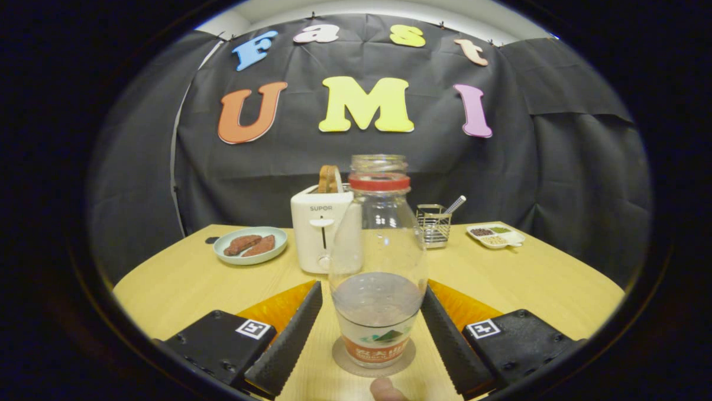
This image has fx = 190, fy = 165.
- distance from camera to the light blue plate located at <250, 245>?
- From the lens, the light blue plate located at <250, 245> is about 45.0cm away.
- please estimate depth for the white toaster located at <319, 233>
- The distance between the lens and the white toaster located at <319, 233> is 31.8cm.
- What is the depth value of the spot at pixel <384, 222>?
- From where the picture was taken, the spot at pixel <384, 222> is about 9.8cm away.
